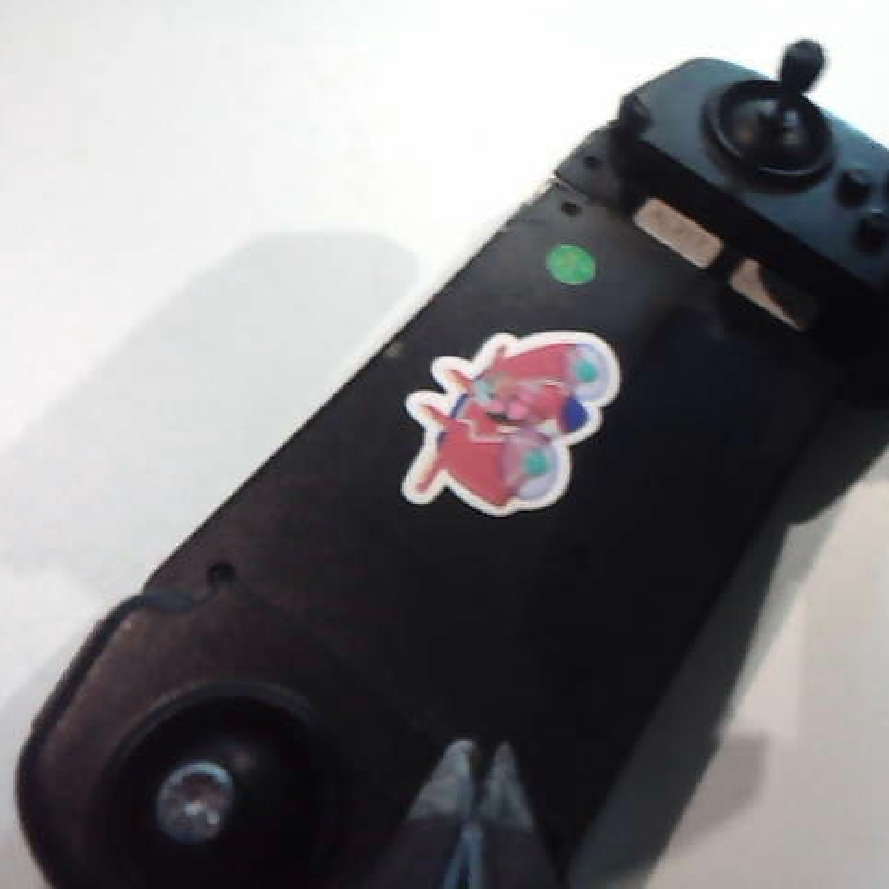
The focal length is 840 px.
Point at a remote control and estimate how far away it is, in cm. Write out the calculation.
Position in the image: (510, 482)
Edge pixels: (351, 380), (662, 692)
Apparent size = √((662 - 351)² + (692 - 380)²) = 441 px
Physical size ≈ 8.0 cm
Depth = focal length · physical size / apparent size = 840 · 8.0 / 441 = 15.2 cm
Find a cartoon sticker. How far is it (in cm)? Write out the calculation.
Position in the image: (506, 417)
Edge pixels: (417, 424), (601, 424)
Apparent size = 601 - 417 = 184 px
Physical size ≈ 3.5 cm
Depth = focal length · physical size / apparent size = 840 · 3.5 / 184 = 16.0 cm
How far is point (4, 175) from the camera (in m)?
0.19
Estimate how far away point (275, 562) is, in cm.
13.8
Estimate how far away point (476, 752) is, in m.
0.13
